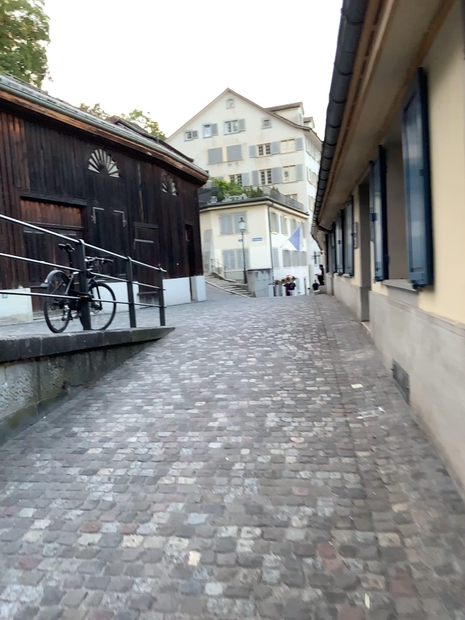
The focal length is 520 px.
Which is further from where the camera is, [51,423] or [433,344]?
[51,423]

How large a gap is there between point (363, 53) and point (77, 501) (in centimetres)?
311

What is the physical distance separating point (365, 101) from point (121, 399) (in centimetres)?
320

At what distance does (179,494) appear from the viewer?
2865mm

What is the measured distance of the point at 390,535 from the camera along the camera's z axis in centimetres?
236

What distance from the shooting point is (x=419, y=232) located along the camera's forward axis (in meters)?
3.08

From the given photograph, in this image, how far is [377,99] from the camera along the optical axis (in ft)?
12.5

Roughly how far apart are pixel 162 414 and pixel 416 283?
223 cm

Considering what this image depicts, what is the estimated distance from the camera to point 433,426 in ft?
10.1

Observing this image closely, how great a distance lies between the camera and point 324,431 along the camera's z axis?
3.64 metres

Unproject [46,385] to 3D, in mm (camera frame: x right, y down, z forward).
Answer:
(-1598, 706, 4453)

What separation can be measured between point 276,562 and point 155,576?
0.52m

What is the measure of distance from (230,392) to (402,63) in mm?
2964

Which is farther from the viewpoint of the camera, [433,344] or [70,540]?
[433,344]

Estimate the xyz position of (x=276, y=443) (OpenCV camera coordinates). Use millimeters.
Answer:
(301, 945, 3486)

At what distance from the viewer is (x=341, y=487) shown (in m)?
2.85

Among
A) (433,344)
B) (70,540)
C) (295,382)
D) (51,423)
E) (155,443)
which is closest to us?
(70,540)

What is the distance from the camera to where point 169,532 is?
2.50 metres

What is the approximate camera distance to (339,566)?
2.17m

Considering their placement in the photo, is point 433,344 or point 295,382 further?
point 295,382

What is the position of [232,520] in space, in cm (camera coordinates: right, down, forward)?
(1, 108, 257)

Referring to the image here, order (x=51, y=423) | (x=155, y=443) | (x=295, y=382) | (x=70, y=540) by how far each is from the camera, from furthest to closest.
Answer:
(x=295, y=382) > (x=51, y=423) > (x=155, y=443) > (x=70, y=540)

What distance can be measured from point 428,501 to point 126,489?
164cm
